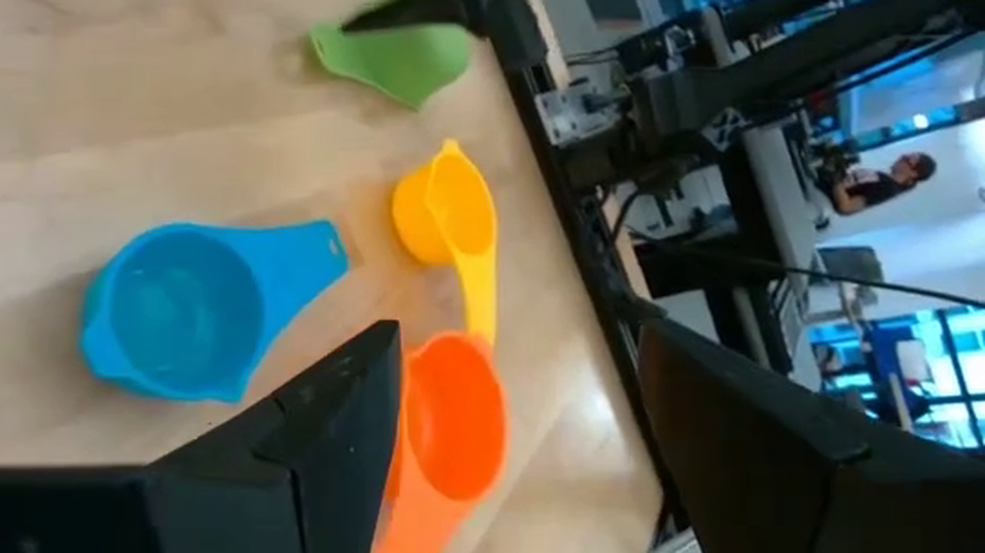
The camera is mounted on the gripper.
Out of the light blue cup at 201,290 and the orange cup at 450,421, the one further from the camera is the orange cup.
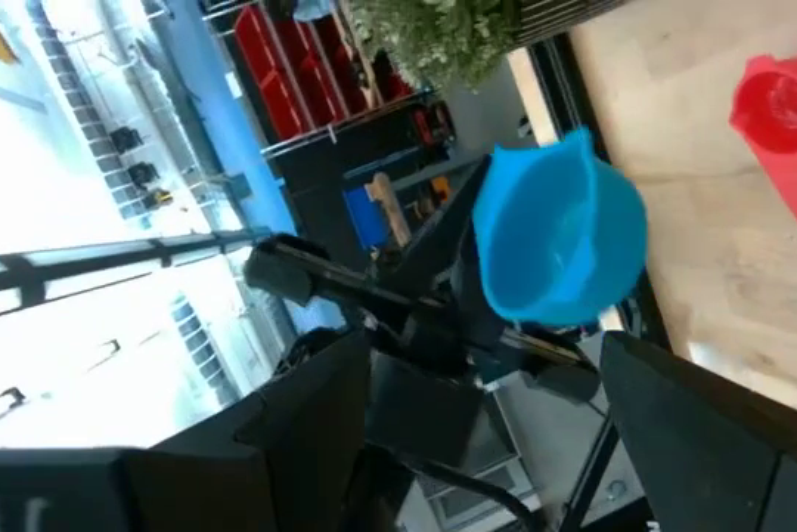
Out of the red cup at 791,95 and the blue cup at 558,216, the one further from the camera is the red cup.
